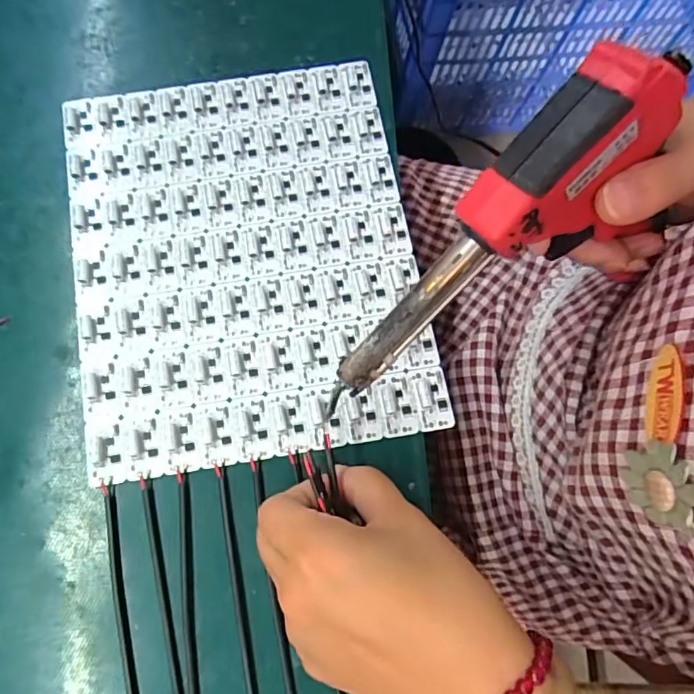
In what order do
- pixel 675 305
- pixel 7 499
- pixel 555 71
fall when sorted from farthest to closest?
1. pixel 555 71
2. pixel 7 499
3. pixel 675 305

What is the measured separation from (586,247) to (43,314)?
293 millimetres

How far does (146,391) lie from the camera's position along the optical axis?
28.2 centimetres

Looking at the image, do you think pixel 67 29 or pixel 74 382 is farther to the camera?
pixel 67 29

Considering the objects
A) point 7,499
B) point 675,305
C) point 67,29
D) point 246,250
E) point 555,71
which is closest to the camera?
point 675,305

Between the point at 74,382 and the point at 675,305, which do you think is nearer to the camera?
the point at 675,305

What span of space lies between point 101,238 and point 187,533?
0.583 ft

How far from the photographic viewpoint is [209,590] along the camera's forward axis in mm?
253

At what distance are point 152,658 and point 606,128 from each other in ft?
0.992

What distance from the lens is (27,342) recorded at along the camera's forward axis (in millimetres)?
284

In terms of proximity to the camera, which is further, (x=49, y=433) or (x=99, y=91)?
(x=99, y=91)

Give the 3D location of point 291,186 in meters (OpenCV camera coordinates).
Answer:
(-0.036, -0.096, 0.330)

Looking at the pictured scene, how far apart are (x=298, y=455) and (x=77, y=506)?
0.119 meters

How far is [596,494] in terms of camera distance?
255mm

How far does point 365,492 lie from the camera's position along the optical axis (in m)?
0.246

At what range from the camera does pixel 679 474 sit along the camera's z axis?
0.648ft

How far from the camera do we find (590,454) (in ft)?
0.842

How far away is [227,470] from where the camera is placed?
0.274m

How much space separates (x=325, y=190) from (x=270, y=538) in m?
0.208

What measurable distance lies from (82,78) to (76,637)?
33.2 cm

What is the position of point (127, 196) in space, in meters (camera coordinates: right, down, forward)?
(-0.134, -0.090, 0.317)

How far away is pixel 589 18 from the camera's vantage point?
3.316ft

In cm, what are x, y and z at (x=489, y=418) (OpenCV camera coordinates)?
(9.4, 5.0, 36.7)
